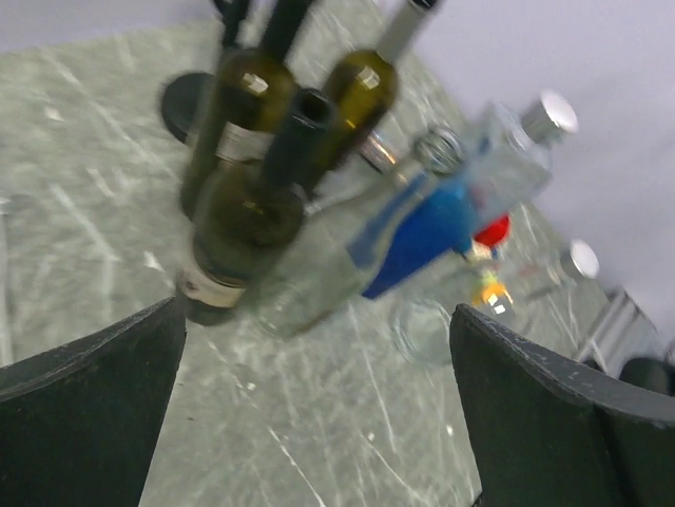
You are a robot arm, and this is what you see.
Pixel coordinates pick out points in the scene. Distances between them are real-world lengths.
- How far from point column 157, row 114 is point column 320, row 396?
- about 38.0 cm
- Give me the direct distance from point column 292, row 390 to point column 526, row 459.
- about 40.1 cm
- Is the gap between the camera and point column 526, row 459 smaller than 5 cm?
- no
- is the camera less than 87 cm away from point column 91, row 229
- yes
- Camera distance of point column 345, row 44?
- about 75.8 cm
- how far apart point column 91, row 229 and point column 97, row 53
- about 23.7 cm
